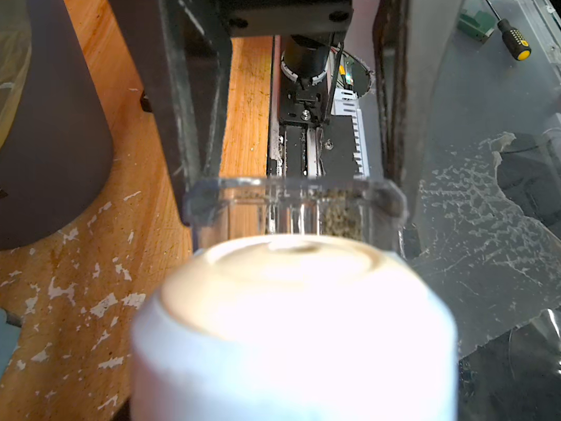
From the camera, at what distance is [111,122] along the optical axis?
16.98 inches

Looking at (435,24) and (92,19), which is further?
(92,19)

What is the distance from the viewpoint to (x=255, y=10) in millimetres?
131

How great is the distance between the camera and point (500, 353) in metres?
0.38

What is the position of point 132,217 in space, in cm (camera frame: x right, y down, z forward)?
(-15.7, 0.5, 38.5)

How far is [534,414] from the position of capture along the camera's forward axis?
0.35 metres

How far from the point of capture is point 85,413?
314 millimetres

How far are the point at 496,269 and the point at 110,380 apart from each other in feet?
1.36

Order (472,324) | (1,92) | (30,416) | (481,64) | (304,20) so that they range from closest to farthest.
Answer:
(304,20) → (1,92) → (30,416) → (472,324) → (481,64)

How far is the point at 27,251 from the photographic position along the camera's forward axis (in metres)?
0.36

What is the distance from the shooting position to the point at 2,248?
1.142ft

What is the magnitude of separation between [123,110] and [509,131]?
0.55 metres

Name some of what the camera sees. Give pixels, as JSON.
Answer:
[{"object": "tray", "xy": [294, 201]}]

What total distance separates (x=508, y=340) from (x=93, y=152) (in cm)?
46.6

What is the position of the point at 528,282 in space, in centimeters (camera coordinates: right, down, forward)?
(28.9, 7.6, 41.1)

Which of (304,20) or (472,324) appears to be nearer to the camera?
(304,20)

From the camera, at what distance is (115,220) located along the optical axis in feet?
1.25

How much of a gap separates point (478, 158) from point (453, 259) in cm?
15.8
